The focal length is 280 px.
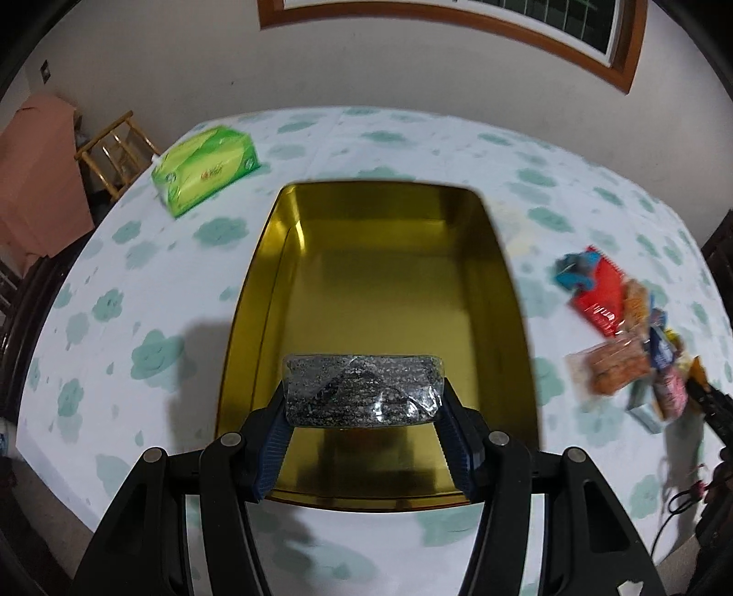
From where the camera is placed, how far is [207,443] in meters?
0.162

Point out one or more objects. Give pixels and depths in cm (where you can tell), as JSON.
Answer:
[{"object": "pink cloth", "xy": [37, 184]}, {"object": "green tissue pack", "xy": [204, 168], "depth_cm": 26.9}, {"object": "wooden chair", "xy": [115, 151]}, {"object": "open gold tin", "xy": [257, 284], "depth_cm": 18.5}]

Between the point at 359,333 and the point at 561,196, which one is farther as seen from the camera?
the point at 561,196

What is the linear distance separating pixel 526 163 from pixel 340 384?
0.444 metres

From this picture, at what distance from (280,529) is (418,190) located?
28.0cm

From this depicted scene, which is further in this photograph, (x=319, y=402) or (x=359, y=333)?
(x=359, y=333)

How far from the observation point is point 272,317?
20.9cm

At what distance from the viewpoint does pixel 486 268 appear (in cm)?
21.2

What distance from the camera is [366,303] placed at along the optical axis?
0.720ft

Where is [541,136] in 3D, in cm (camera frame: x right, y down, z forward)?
(76.1, -75.4, 86.6)

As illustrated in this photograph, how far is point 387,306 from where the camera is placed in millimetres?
218

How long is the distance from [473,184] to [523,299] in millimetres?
167

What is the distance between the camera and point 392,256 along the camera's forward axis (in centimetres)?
24.2

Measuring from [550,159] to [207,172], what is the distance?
1.765 ft

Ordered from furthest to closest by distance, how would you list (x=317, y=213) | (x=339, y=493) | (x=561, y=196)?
1. (x=561, y=196)
2. (x=317, y=213)
3. (x=339, y=493)

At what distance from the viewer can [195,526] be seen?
5.06 inches

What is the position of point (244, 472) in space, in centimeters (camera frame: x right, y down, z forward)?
(-3.4, 4.5, 6.5)

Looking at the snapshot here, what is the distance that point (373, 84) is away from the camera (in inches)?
33.18
